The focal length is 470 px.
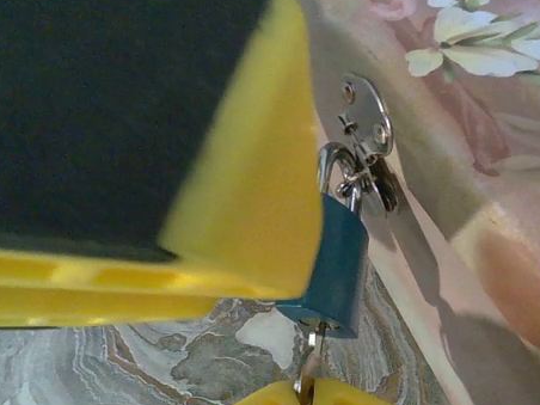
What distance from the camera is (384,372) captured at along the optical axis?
5.45 inches

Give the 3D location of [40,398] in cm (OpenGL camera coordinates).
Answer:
(-7.6, -6.5, -15.5)

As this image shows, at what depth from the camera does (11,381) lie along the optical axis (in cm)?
16.1

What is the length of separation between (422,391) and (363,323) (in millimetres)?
28

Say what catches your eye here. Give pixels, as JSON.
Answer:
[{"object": "padlock", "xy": [337, 274]}, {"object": "key", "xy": [307, 363]}]

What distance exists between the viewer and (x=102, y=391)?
0.153m

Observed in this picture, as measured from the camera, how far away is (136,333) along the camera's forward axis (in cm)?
16.4

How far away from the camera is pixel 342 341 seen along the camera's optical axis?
0.481 ft

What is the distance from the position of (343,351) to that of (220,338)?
42 mm

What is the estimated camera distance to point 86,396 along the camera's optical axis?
0.153 m

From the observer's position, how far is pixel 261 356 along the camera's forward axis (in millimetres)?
150

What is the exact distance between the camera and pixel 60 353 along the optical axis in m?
0.165

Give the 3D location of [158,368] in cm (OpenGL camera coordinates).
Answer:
(-3.7, -5.5, -15.4)
